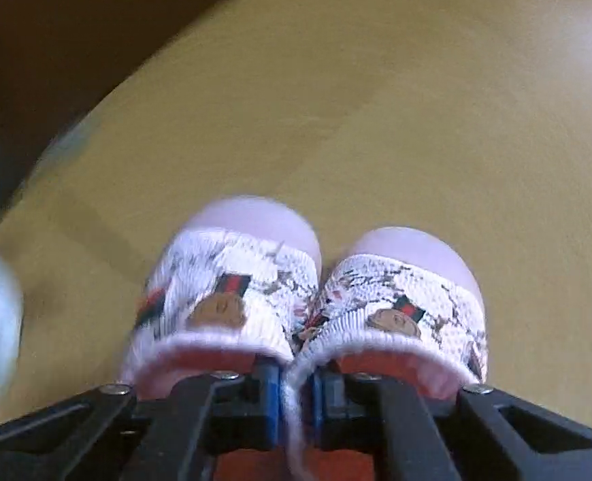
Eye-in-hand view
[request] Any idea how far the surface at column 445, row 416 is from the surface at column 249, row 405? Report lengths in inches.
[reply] 1.5 in
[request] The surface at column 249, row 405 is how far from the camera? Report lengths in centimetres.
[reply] 9.6 cm
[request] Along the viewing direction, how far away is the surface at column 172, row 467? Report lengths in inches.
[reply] 2.4 in
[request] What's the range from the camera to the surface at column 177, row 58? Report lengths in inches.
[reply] 12.7 in
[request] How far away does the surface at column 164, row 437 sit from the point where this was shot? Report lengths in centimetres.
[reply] 7.0 cm
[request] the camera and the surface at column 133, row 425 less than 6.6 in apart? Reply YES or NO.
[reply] YES
